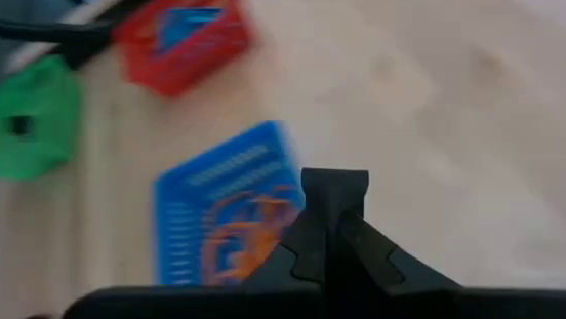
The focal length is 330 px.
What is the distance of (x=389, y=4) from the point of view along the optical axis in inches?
12.82

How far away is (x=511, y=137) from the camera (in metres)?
0.22

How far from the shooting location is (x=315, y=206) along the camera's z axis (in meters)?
0.10

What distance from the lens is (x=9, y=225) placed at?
17.01 inches

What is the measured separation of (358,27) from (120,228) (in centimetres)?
31.6

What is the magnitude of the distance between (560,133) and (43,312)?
0.47 m

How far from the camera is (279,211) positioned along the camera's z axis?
266mm

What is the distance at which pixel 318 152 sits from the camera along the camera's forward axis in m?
0.29

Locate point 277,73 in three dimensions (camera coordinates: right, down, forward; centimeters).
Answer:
(-0.5, -9.0, 35.0)

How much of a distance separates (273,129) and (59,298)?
0.28 meters

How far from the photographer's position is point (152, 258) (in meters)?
0.31

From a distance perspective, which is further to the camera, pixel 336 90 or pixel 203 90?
pixel 203 90

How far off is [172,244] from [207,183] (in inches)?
2.21

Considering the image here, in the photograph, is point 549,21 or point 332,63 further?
point 332,63

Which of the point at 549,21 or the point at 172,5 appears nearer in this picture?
the point at 549,21

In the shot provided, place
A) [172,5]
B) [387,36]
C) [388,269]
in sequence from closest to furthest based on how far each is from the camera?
1. [388,269]
2. [387,36]
3. [172,5]

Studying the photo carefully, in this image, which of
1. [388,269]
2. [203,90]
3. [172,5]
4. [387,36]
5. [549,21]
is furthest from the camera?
[172,5]

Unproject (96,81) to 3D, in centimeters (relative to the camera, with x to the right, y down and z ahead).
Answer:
(-27.4, -11.5, 50.1)

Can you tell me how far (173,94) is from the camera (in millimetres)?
396

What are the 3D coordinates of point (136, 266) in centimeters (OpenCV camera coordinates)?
(-13.7, 10.0, 31.6)

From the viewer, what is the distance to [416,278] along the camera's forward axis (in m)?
0.06

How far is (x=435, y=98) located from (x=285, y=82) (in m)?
0.15

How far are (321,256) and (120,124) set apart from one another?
421mm
